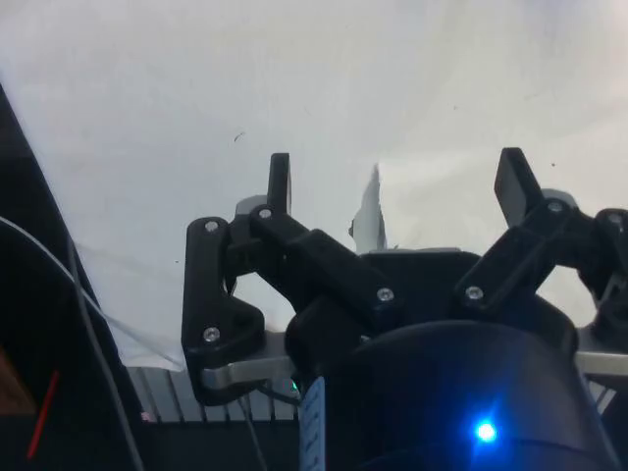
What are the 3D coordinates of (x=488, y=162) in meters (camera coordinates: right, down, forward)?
(0.188, -0.092, 0.657)

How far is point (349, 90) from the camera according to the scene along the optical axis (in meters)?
0.59

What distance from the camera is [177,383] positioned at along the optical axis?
1.01 metres

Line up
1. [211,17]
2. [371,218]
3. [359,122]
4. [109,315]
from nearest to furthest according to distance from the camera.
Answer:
[211,17]
[359,122]
[371,218]
[109,315]

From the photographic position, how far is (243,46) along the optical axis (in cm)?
56.2

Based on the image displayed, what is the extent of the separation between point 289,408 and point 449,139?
0.62m

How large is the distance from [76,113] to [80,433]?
32.25 inches

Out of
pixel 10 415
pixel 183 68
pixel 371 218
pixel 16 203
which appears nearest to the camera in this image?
pixel 183 68

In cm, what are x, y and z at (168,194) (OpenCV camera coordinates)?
(-17.2, -6.0, 69.5)

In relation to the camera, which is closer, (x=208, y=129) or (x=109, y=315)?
(x=208, y=129)

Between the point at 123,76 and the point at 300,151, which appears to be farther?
the point at 300,151

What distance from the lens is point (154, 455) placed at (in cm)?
118.8

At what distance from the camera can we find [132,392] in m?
1.04

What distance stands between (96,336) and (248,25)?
636mm

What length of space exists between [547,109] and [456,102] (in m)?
0.09

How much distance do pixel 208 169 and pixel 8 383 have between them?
2.719ft

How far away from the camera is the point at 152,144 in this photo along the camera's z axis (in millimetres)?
643

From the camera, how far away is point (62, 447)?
47.69 inches

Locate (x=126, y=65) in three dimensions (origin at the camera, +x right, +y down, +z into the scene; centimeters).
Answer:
(-18.2, -17.3, 57.6)

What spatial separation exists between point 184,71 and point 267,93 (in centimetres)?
8.2

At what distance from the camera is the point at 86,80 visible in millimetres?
589

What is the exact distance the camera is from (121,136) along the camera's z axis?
2.086 ft

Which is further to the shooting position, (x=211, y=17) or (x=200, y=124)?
(x=200, y=124)
